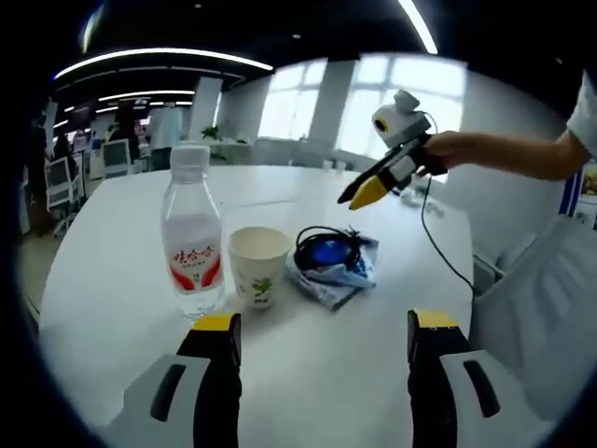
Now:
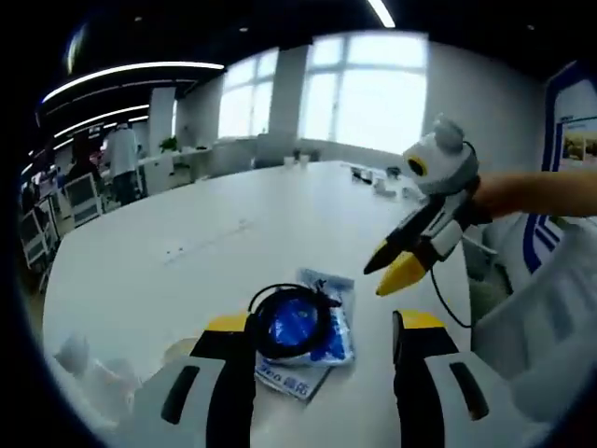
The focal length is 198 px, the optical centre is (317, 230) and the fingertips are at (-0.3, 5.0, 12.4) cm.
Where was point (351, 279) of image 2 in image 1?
[376, 240]
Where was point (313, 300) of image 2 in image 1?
[347, 240]
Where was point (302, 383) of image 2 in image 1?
[332, 293]
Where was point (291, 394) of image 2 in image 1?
[322, 299]
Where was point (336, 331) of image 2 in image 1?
[362, 262]
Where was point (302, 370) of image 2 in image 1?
[333, 286]
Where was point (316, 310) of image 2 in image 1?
[348, 246]
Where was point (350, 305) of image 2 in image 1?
[375, 257]
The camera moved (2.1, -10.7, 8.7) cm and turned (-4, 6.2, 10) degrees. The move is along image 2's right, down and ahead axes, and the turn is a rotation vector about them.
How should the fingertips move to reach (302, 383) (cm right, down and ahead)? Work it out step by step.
Same point in image 1: (332, 293)
Lens distortion: too large to triangulate
Depth ≈ 17.2 cm
Right of the camera ≈ -1.7 cm
Down from the camera ≈ 17.0 cm
Offset = (right, down, depth) − fingertips = (-1.7, 17.0, 17.2) − (-0.3, 5.0, 12.4) = (-1.4, 12.0, 4.8) cm
Between the fingers? no
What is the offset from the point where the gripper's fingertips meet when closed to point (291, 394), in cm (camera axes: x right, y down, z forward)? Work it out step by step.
Same point in image 1: (322, 299)
Lens distortion: too large to triangulate
Depth ≈ 15.5 cm
Right of the camera ≈ -2.8 cm
Down from the camera ≈ 17.4 cm
Offset = (right, down, depth) − fingertips = (-2.8, 17.4, 15.5) − (-0.3, 5.0, 12.4) = (-2.5, 12.4, 3.1) cm
Between the fingers? no
